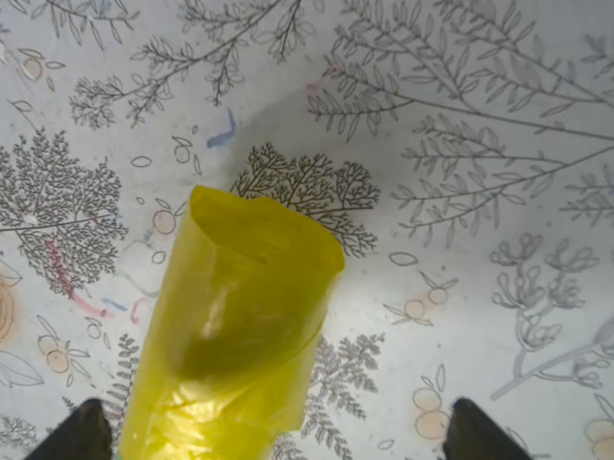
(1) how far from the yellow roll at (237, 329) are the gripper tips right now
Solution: 2.2 centimetres
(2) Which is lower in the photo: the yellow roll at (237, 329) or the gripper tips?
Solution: the gripper tips
